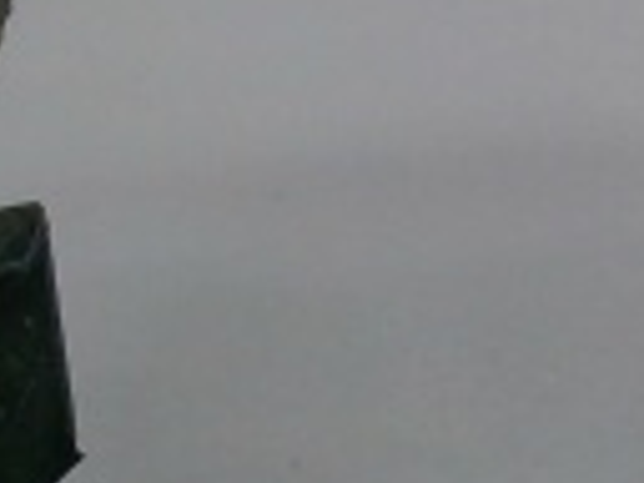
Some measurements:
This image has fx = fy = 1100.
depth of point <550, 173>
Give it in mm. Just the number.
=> 160
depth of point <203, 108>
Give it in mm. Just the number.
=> 180
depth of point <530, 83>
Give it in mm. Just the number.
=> 170
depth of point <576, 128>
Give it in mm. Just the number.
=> 164
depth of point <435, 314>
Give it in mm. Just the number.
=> 150
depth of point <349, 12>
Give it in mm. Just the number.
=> 187
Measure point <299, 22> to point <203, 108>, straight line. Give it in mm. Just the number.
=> 23
